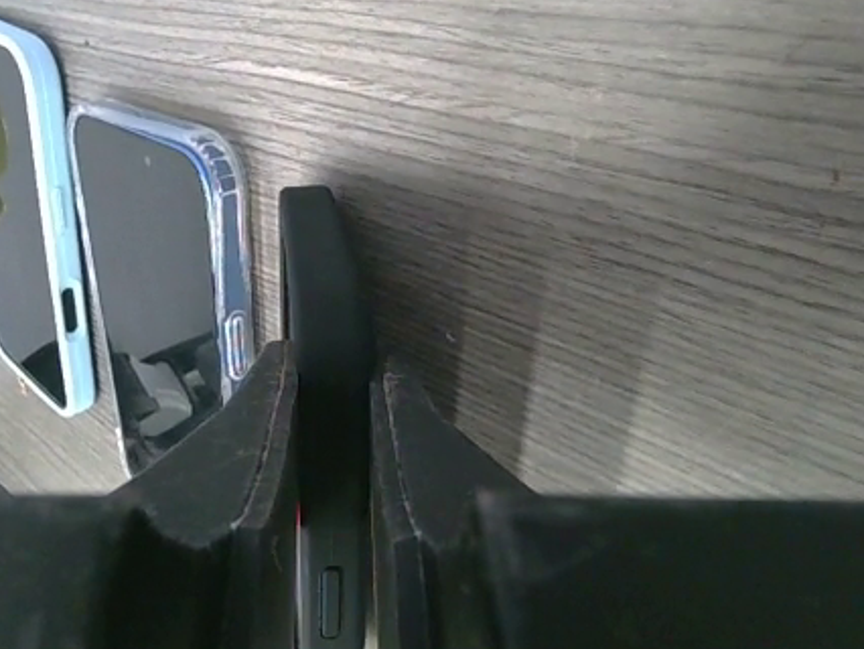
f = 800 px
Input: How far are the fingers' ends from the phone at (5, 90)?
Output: Around 7.1 inches, I'd say.
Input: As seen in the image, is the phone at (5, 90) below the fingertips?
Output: No.
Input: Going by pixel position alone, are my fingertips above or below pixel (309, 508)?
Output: In the photo, the fingertips are above pixel (309, 508).
